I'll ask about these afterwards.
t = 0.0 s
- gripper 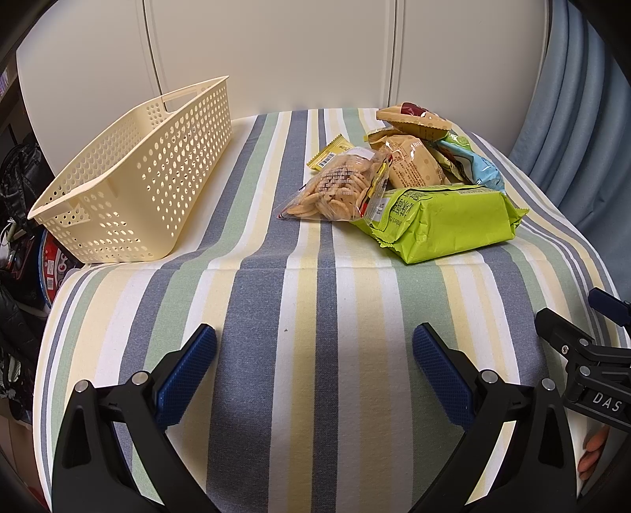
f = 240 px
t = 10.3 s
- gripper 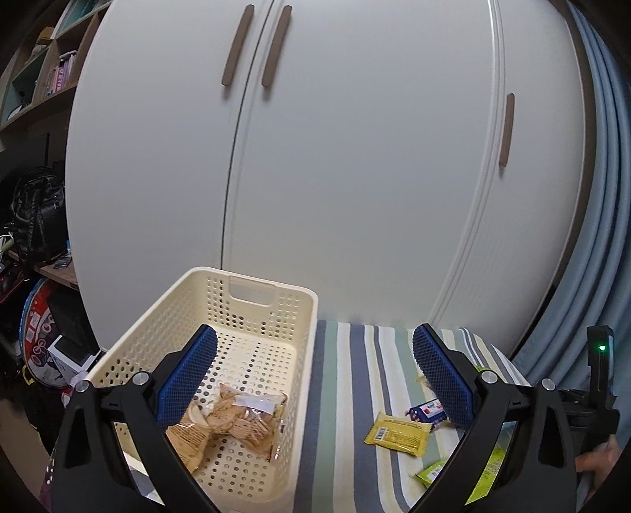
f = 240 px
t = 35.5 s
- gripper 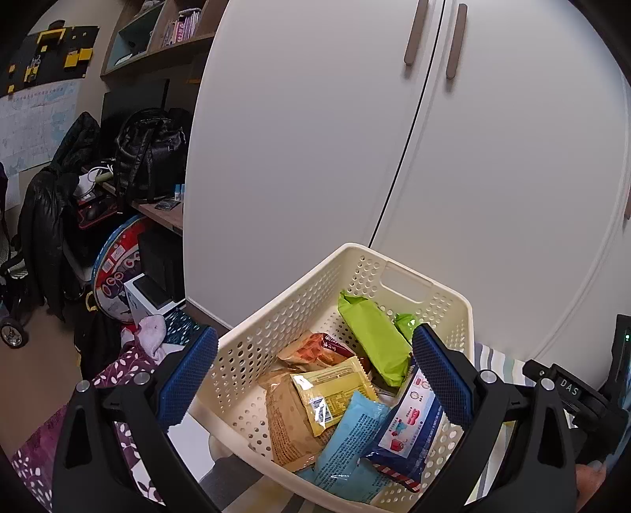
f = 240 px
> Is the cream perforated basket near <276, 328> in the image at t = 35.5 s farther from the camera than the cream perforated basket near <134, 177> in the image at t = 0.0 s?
yes
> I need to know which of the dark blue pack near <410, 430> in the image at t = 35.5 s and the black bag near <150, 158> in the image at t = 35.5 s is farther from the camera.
the black bag
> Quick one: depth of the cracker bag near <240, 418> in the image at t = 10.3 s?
~19.6 cm
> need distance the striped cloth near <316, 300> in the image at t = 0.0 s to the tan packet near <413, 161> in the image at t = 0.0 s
~17.2 cm
